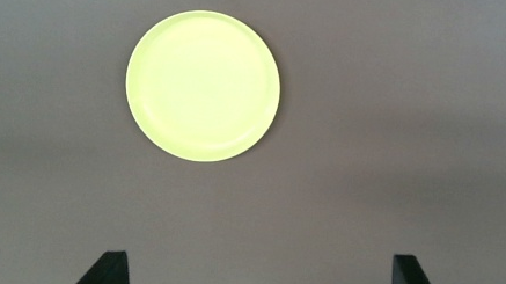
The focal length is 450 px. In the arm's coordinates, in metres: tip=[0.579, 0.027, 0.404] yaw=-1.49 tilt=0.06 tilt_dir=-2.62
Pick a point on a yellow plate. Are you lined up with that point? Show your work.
Yellow plate: at (203, 74)
Going straight down, the gripper lands at: (274, 97)
Error right in the image ≈ -0.088 m
Error up in the image ≈ 0.028 m
Image right, in the arm's axes = (cos(yaw), sin(yaw)) = (cos(-1.49), sin(-1.49)) = (0.081, -0.997)
Image up, in the arm's axes = (-sin(yaw), cos(yaw)) = (0.997, 0.081)
Move = error right · image right + error up · image up = -0.088 · (0.081, -0.997) + 0.028 · (0.997, 0.081) = (0.021, 0.090) m
Target = tip + move = (0.579, 0.027) + (0.021, 0.090) = (0.600, 0.117) m
Distance to move = √(0.021² + 0.090²) = 0.092 m
Lined up (within 0.02 m)? 0.092 ≥ 0.02, so no
